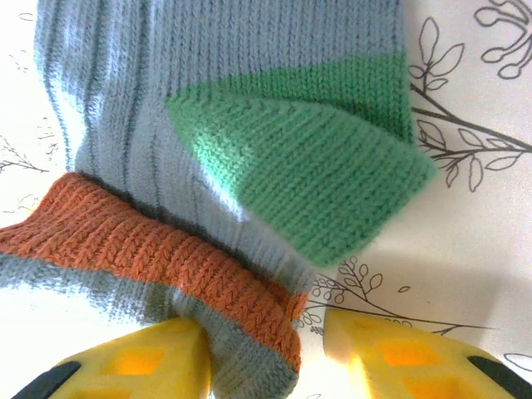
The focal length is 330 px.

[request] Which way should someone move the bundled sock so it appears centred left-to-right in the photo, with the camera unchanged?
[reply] Right.
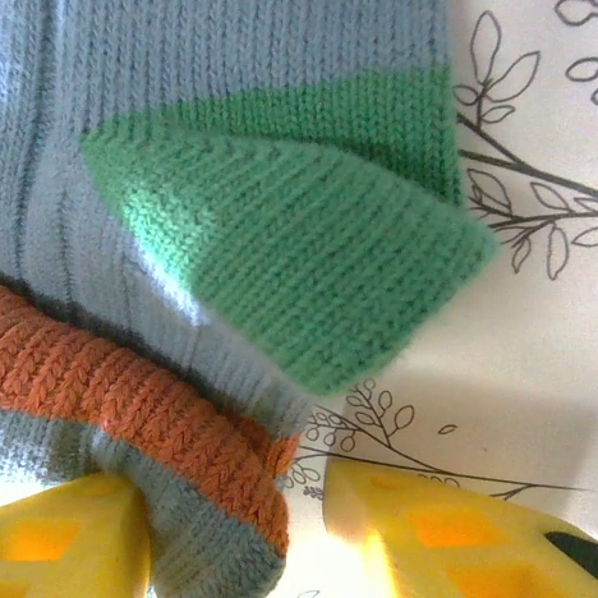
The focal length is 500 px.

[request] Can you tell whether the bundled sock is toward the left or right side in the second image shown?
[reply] Left.
